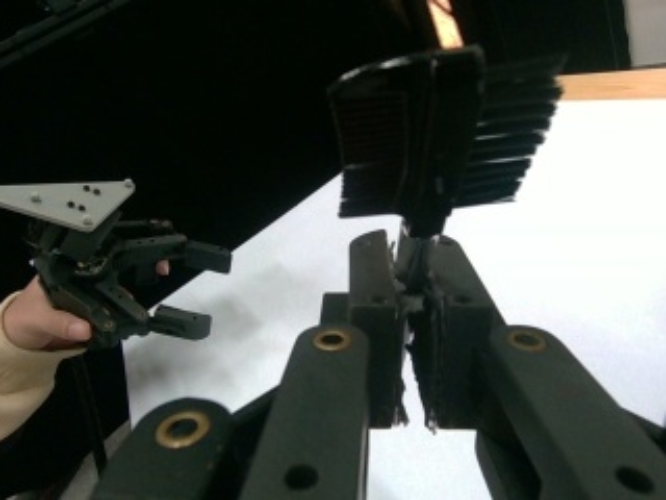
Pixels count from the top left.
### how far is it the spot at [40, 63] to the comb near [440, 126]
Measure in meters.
1.096

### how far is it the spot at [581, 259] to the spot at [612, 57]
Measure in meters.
1.136

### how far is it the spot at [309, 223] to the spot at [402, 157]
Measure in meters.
0.442

